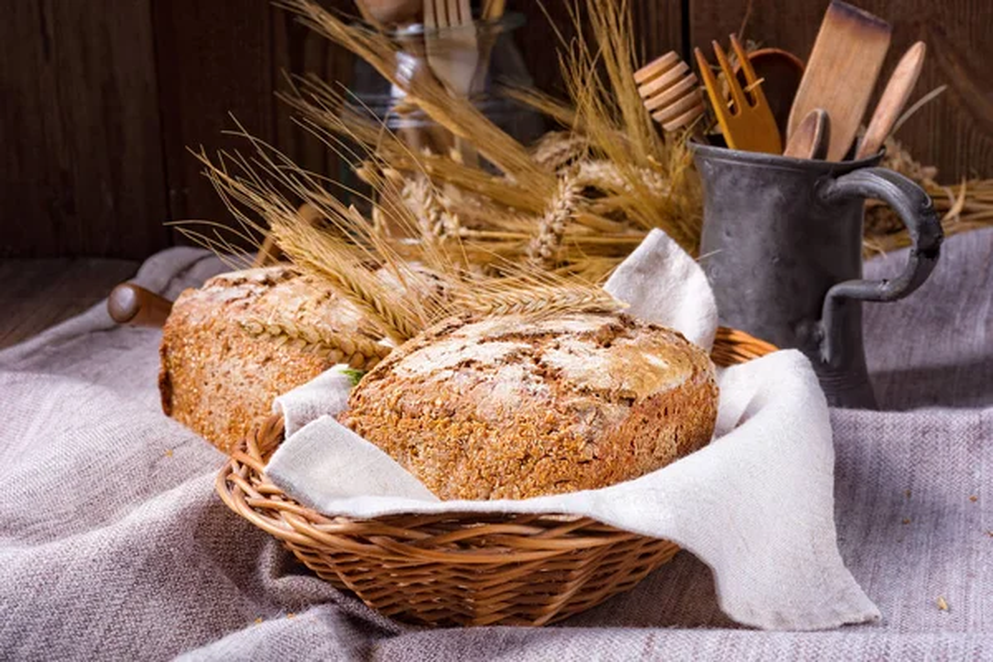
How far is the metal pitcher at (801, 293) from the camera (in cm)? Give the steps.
Endpoints: (844, 160), (844, 408)
True span ~ 13.6 cm
Span in the image = 408 - 160 = 248 px
Focal length ~ 2220 px
Distance from the camera = focal length * true span / span in the image = 2220 * 13.6 / 248 = 121.7 cm
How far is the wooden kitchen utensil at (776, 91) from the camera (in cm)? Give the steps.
Endpoints: (733, 62), (786, 130)
True span ~ 5.0 cm
Span in the image = sqrt((786 - 733)**2 + (130 - 62)**2) = 86 px
Distance from the camera = focal length * true span / span in the image = 2220 * 5.0 / 86 = 129.1 cm
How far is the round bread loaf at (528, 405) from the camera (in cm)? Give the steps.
Endpoints: (341, 417), (718, 398)
True span ~ 17.4 cm
Span in the image = sqrt((718 - 341)**2 + (417 - 398)**2) = 377 px
Distance from the camera = focal length * true span / span in the image = 2220 * 17.4 / 377 = 102.5 cm
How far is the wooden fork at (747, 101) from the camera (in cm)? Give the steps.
Endpoints: (716, 40), (757, 152)
True span ~ 6.6 cm
Span in the image = sqrt((757 - 716)**2 + (152 - 40)**2) = 119 px
Distance from the camera = focal length * true span / span in the image = 2220 * 6.6 / 119 = 123.1 cm
